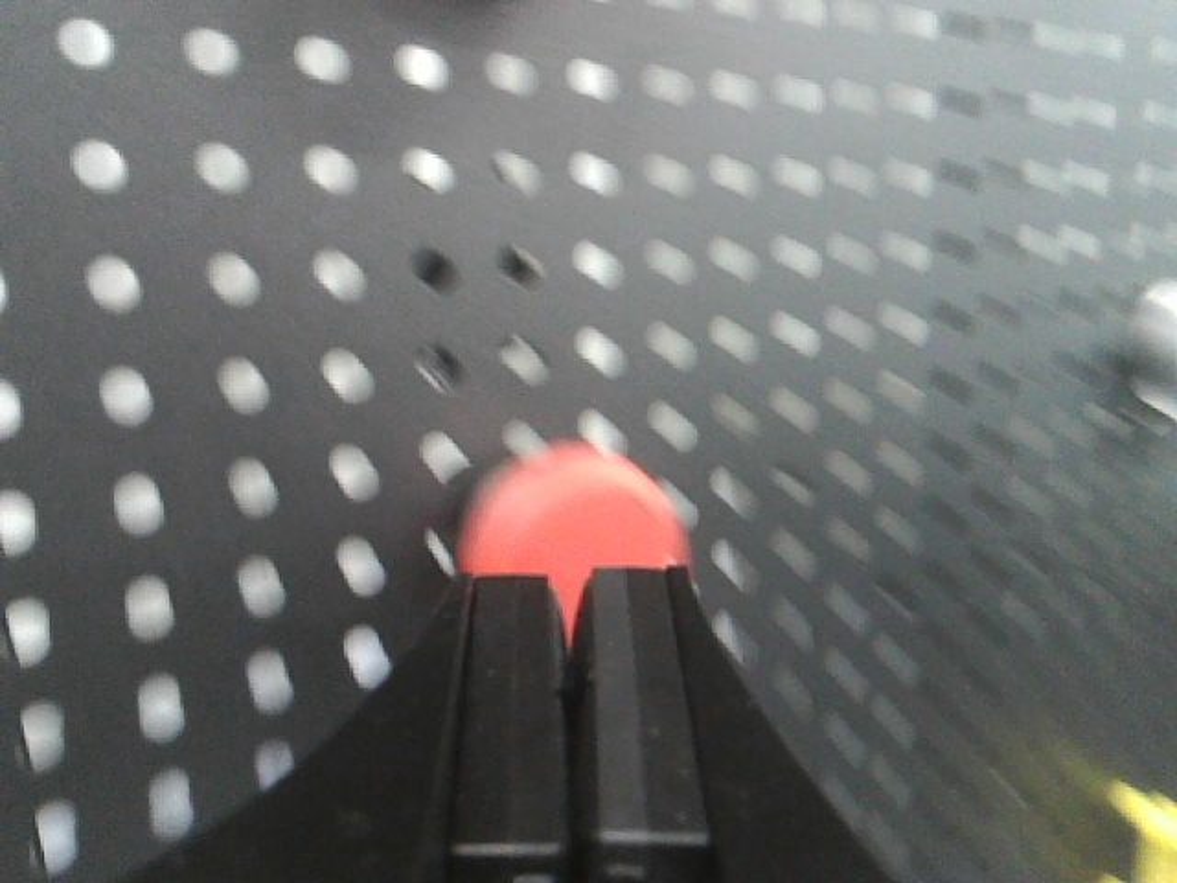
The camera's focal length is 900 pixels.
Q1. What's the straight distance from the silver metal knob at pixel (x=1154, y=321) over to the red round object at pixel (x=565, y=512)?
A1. roughly 18.6 centimetres

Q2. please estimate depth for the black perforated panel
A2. roughly 19.5 centimetres

